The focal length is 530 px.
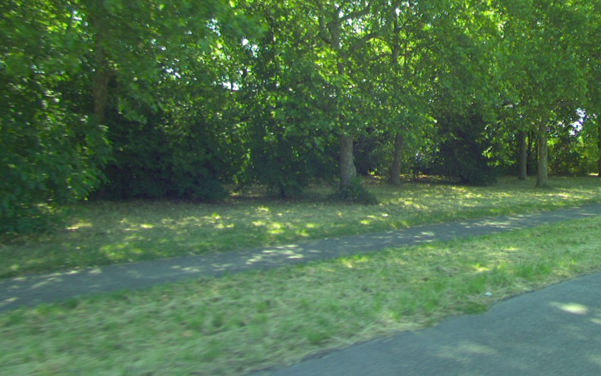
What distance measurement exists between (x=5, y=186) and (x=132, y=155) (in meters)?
6.74

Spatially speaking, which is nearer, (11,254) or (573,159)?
(11,254)

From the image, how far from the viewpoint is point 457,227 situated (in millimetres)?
13328

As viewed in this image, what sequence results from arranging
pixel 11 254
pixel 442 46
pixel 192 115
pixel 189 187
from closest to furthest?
pixel 11 254, pixel 442 46, pixel 192 115, pixel 189 187

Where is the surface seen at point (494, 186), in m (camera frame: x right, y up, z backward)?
(10.89, 0.06, -29.21)

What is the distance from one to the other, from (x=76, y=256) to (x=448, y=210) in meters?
11.2

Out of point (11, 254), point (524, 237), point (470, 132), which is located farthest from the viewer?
point (470, 132)

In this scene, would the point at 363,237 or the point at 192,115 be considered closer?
the point at 363,237

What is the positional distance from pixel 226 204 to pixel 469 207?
8349 mm

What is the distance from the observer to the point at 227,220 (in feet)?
45.8

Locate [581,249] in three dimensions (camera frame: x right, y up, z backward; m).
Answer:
(4.43, -0.93, -8.19)

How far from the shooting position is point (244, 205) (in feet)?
59.1

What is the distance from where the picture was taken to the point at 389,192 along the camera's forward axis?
2377 centimetres

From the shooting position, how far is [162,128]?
15312mm

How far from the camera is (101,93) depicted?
72.0ft

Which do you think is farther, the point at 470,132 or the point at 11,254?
the point at 470,132

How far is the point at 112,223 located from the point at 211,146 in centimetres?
539

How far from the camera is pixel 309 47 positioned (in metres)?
16.2

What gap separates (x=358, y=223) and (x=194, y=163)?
7.19m

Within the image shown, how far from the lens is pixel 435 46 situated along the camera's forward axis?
15.5m

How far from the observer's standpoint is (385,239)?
11.6 meters

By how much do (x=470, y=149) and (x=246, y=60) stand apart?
58.3ft

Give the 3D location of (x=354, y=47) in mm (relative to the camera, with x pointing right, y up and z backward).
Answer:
(1815, 4570, -17699)
